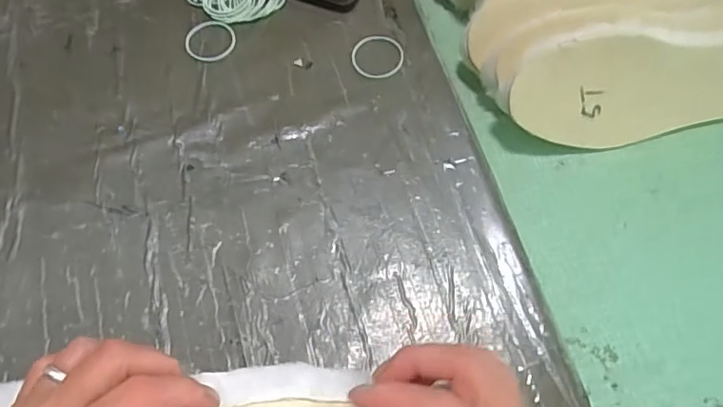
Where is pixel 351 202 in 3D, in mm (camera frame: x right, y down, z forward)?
(-7, -1, 397)

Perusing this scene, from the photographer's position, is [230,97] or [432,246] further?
[230,97]

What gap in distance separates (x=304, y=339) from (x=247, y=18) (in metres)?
0.28

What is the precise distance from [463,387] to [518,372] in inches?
4.51

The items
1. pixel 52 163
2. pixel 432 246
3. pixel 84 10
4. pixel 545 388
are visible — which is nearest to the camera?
pixel 545 388

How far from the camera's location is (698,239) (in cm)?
43.5

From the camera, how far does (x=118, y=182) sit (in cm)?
41.0

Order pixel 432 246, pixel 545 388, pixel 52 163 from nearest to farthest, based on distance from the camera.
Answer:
1. pixel 545 388
2. pixel 432 246
3. pixel 52 163

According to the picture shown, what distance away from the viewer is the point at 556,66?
1.356ft

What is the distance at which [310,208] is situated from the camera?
1.302 ft

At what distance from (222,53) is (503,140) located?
0.25 m

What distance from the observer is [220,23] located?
464 mm

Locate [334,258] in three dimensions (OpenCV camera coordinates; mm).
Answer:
(-19, 38, 382)

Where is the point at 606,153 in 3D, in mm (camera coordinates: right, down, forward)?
(207, -42, 461)

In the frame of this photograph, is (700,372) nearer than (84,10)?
Yes

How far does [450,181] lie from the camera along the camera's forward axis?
15.67 inches

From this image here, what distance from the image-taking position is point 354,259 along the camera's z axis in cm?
38.0

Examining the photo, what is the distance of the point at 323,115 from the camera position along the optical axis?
0.43 metres

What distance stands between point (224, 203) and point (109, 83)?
0.15 meters

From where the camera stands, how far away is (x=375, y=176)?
1.328ft

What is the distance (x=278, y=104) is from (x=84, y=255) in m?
0.18

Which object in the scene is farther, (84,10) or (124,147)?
(84,10)

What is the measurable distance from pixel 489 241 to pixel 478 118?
140 mm
